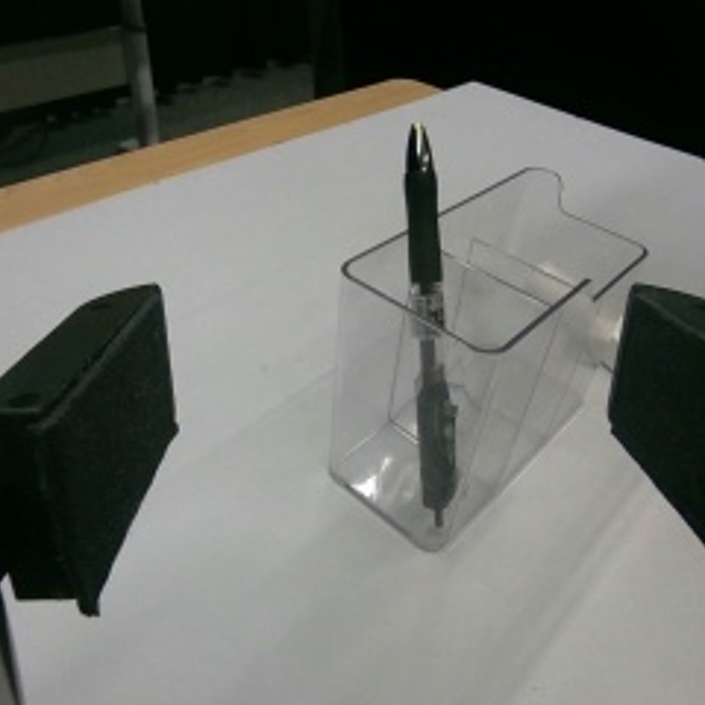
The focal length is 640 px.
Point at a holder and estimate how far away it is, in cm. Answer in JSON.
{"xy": [506, 353], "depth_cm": 18.3}
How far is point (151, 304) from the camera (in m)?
0.099
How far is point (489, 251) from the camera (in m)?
0.271
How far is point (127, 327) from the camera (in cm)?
9.1
